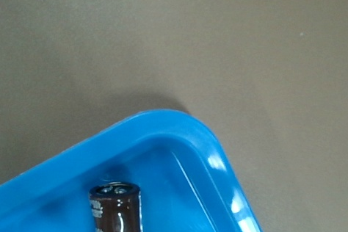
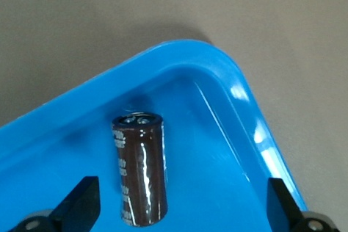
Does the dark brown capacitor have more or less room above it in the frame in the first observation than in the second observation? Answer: More
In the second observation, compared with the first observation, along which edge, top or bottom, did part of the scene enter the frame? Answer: Bottom
